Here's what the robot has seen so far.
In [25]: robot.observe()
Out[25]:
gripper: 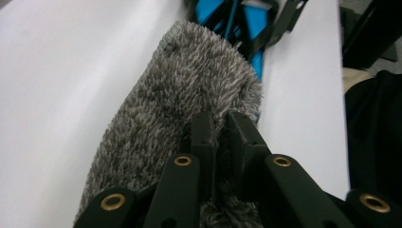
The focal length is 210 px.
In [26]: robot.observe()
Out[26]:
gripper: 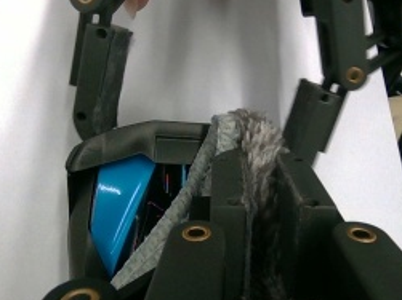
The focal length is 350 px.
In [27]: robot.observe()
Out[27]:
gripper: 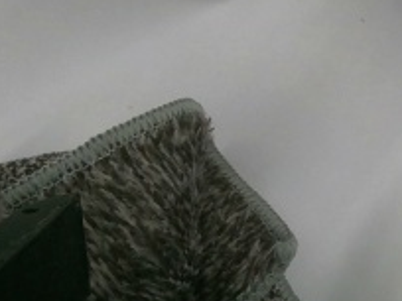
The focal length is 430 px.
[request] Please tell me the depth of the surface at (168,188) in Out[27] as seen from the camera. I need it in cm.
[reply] 13.6 centimeters.
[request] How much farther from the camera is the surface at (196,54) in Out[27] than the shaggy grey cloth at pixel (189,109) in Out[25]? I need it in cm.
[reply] 8.4 centimeters.
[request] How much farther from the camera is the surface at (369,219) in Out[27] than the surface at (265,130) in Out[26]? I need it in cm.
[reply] 6.1 centimeters.
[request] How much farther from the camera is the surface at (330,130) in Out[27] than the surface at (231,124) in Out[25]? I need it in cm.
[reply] 7.6 centimeters.
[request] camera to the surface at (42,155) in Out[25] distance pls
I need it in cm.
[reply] 12.7 centimeters.
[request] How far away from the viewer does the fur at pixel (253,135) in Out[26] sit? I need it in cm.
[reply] 8.9 centimeters.
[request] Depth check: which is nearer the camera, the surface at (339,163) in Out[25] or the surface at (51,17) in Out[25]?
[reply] The surface at (339,163) in Out[25].
